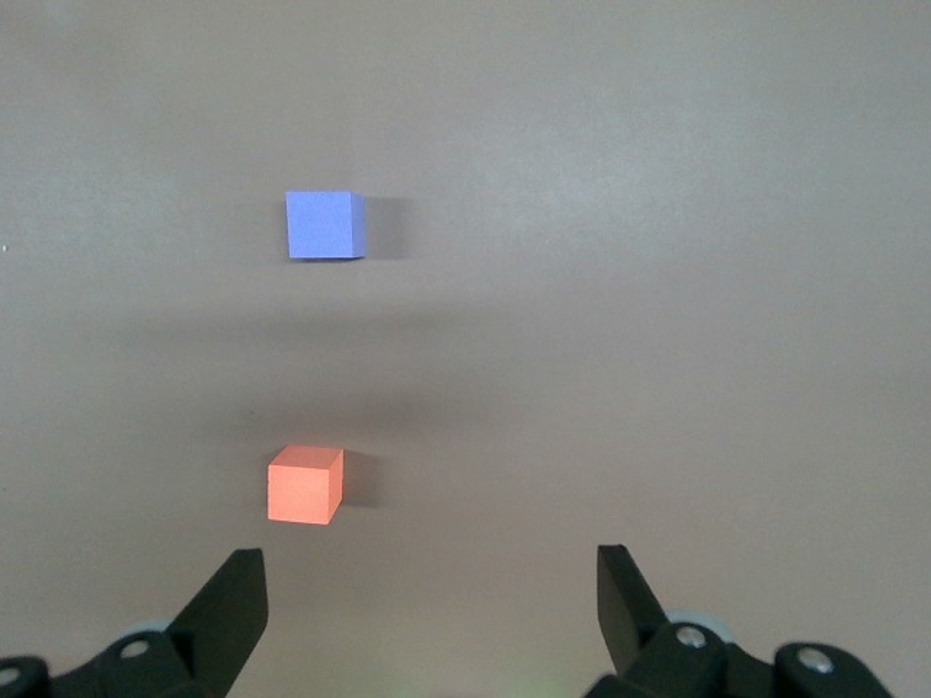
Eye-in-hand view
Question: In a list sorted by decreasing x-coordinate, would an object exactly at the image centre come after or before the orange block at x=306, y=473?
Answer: before

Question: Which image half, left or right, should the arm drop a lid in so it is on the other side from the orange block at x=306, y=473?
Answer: right

